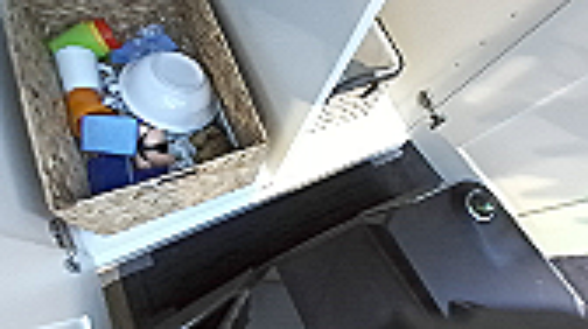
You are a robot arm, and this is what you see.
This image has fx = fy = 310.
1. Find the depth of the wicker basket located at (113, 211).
Roughly 47.3 centimetres.
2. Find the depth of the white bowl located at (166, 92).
Roughly 58.7 centimetres.
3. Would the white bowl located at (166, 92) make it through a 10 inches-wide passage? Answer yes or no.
yes
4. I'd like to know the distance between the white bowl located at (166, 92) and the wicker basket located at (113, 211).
Around 24.1 centimetres, point to point.
